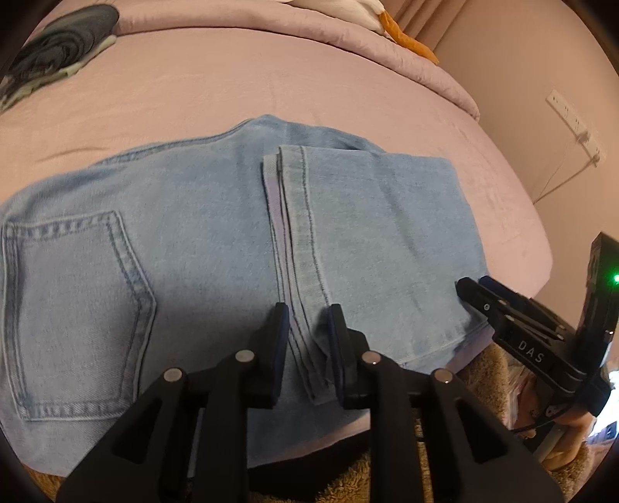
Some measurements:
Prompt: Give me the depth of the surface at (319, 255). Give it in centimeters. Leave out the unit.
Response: 13.3

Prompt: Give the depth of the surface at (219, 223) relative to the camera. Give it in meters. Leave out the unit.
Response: 0.121

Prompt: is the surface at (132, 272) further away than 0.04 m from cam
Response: Yes

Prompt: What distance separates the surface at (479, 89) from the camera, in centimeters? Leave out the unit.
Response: 86.5

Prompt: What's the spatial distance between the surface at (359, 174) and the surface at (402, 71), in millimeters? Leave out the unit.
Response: 627

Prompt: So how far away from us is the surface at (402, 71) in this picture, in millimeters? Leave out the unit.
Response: 504

